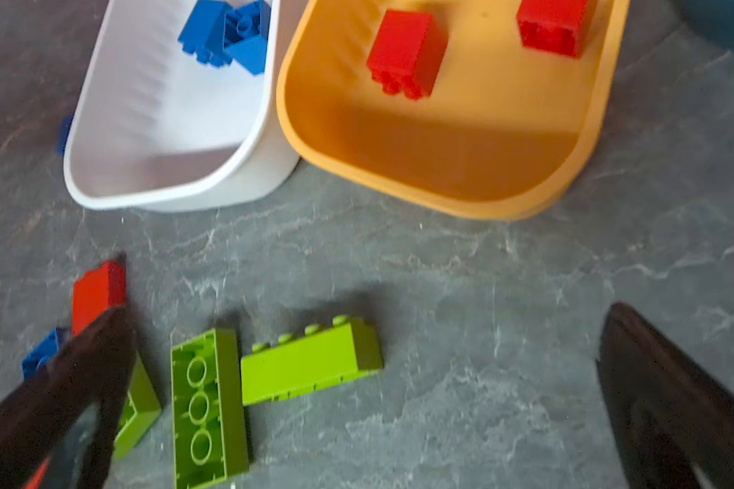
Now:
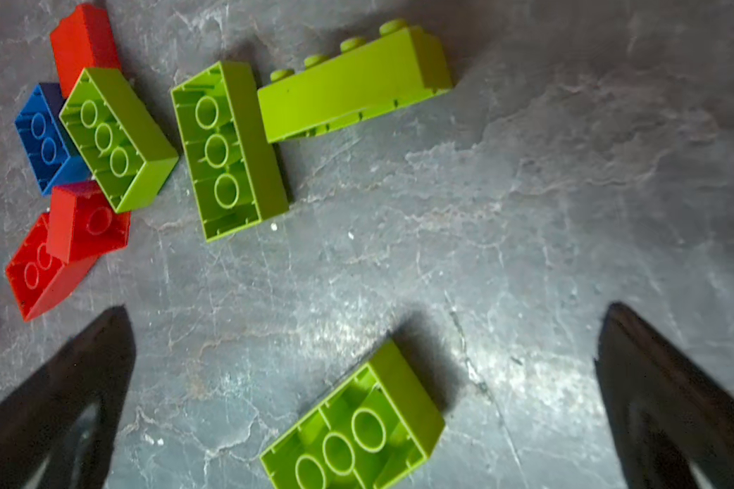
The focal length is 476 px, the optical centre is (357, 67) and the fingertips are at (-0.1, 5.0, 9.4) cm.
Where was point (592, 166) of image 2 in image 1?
[474, 445]
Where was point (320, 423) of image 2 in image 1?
out of view
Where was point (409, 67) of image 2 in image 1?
[350, 355]
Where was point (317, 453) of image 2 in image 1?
out of view
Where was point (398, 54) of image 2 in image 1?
[344, 342]
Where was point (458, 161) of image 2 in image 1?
[383, 433]
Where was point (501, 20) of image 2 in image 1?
[416, 319]
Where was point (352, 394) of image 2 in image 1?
out of view
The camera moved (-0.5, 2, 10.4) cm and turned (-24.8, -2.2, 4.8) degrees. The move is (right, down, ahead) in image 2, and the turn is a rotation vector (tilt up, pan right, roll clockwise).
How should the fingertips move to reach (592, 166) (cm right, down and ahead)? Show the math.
Same point in image 1: (474, 445)
Lens distortion: small
With the camera's turn undone = (474, 445) rotated by (24.8, 2.2, -4.8) degrees = (487, 176)
Shift in x = 487 - 592 = -105 px
Pixels from centre = 487 - 357 = 130 px
Depth = (focal length * move right - pixels from centre * move ahead) / shift = (476 * (-0.5) - 130 * 10.4) / (-105) = (-238 - 1352) / (-105) = -1590 / (-105) = 15.1 cm
Right of the camera ≈ 7.4 cm
Down from the camera ≈ 3.0 cm
From the fingertips = (right, down, depth) - fingertips = (7.4, 3.0, 15.1) - (-0.1, 5.0, 9.4) = (7.5, -2.0, 5.7) cm
Would the fingertips close on that exact spot? no
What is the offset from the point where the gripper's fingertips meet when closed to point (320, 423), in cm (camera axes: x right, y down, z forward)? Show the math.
Same point in image 1: out of view, so can't triangulate
Estimated depth ≈ 17.3 cm
Right of the camera ≈ -1.4 cm
Down from the camera ≈ 12.2 cm
From the fingertips = (right, down, depth) - fingertips = (-1.4, 12.2, 17.3) - (-0.1, 5.0, 9.4) = (-1.3, 7.2, 7.9) cm
Would the fingertips close on that exact spot? no
